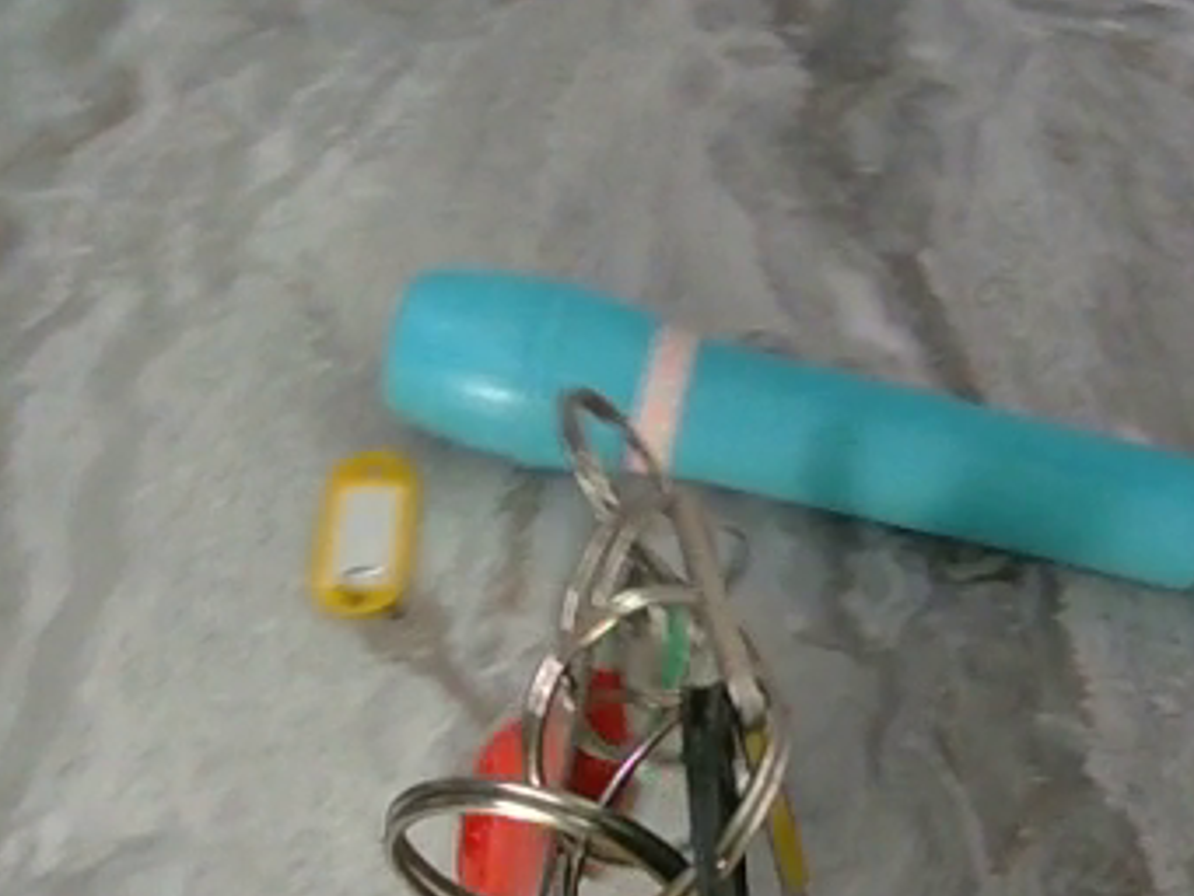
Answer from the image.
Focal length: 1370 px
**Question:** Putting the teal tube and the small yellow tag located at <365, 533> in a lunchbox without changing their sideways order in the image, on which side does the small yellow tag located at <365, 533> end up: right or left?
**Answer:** left

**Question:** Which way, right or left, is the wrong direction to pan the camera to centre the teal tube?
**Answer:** left

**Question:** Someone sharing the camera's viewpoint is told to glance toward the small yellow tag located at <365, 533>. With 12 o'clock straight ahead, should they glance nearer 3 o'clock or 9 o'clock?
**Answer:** 9 o'clock

